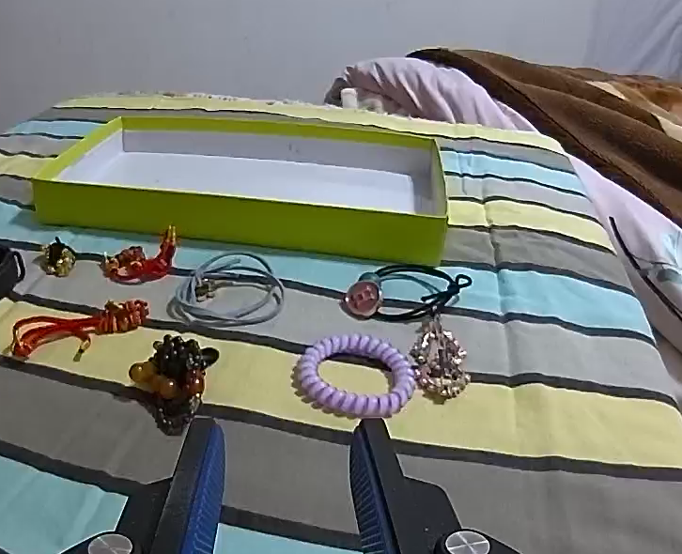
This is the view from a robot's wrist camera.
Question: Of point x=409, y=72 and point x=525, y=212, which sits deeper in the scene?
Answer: point x=409, y=72

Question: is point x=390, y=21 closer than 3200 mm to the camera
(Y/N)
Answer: Y.

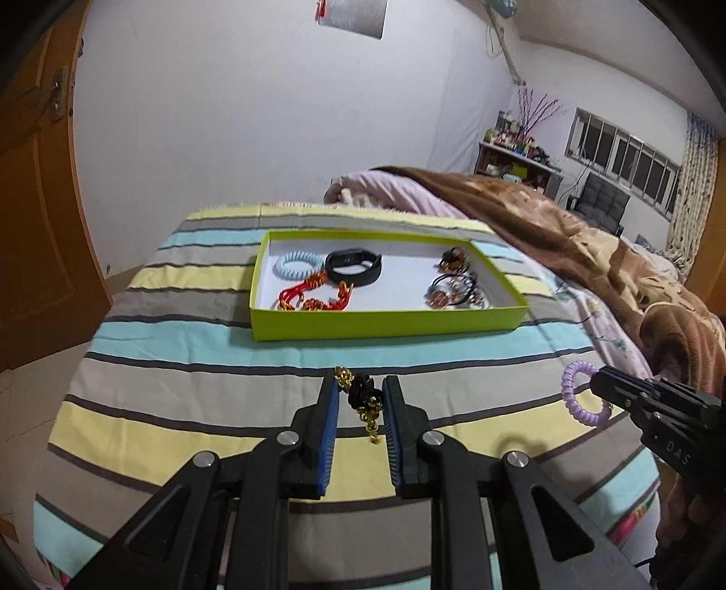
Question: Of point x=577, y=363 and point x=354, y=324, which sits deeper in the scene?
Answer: point x=354, y=324

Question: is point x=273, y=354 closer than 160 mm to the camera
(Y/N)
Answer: N.

